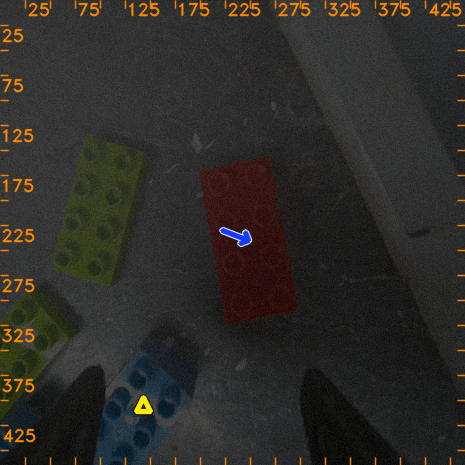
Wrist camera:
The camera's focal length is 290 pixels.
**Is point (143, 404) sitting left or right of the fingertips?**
left

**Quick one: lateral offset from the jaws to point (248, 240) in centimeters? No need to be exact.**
2 cm right

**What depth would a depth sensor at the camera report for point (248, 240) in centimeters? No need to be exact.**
12 cm

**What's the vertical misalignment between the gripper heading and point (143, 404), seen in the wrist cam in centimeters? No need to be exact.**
4 cm down

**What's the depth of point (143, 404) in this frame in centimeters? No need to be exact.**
12 cm

